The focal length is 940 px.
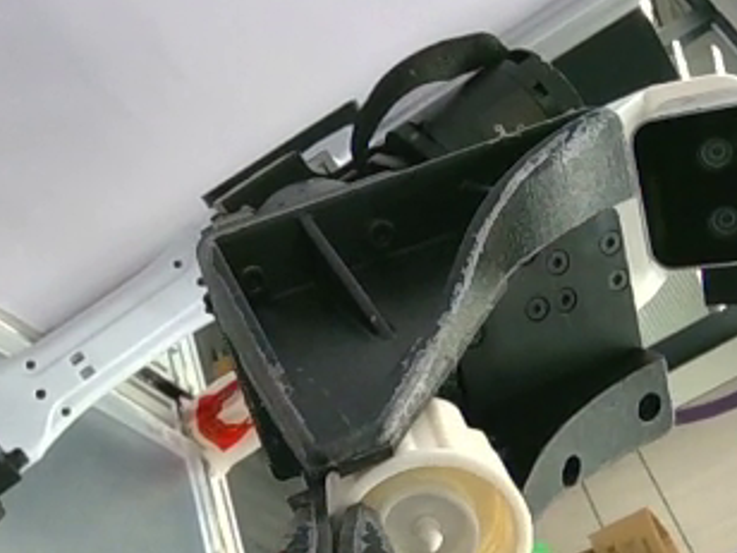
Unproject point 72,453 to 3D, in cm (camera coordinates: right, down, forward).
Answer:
(-28.2, 16.9, 87.5)

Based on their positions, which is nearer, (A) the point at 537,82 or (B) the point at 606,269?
(B) the point at 606,269

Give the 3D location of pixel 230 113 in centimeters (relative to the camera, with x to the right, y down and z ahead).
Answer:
(-11.9, -13.8, 82.9)

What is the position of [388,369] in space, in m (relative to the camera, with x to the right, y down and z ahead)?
(0.003, 0.016, 0.158)

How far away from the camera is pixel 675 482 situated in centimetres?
387.3

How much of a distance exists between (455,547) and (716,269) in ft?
0.464

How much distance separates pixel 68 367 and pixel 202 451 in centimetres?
57.3

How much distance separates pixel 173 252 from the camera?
1.924 feet

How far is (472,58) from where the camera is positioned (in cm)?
32.2

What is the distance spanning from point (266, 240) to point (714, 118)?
12.0cm

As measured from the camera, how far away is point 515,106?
0.308m

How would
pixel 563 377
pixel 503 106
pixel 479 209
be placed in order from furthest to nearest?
1. pixel 503 106
2. pixel 563 377
3. pixel 479 209

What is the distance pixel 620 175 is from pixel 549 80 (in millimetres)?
97

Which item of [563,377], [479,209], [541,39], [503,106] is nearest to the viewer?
[479,209]

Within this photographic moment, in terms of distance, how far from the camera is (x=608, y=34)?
102.6cm

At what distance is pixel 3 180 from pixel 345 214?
0.669 m

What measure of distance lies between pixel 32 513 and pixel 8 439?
27.6 centimetres

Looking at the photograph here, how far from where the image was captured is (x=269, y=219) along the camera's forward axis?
0.202 metres

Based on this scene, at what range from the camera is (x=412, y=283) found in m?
0.190

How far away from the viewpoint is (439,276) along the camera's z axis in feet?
0.627

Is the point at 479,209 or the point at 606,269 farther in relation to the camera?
the point at 606,269

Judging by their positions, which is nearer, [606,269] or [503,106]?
[606,269]

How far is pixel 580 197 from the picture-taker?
0.708 feet
